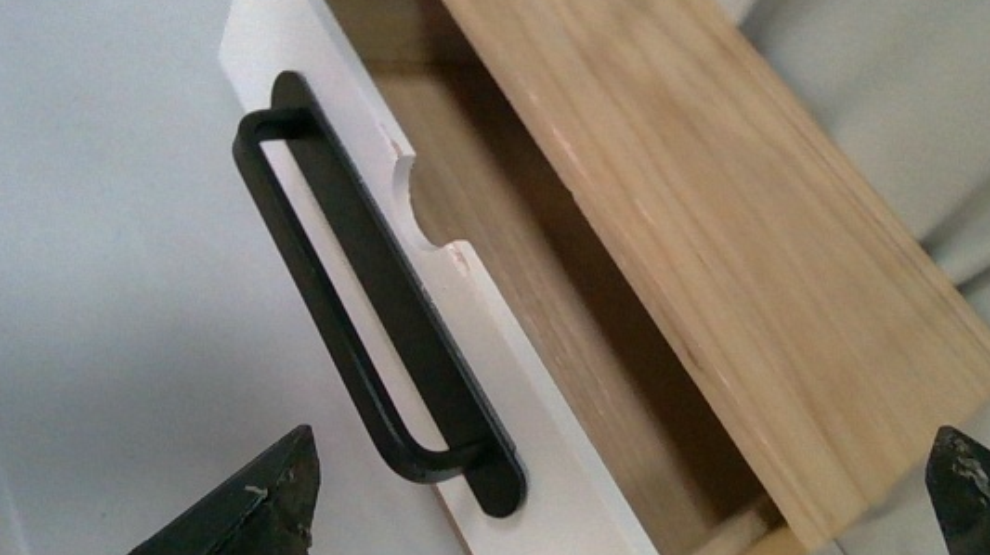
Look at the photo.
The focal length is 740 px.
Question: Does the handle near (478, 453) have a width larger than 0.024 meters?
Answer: Yes

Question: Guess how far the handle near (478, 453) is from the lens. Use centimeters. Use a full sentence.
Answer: Measured from the camera, the handle near (478, 453) is 25.2 centimeters away.

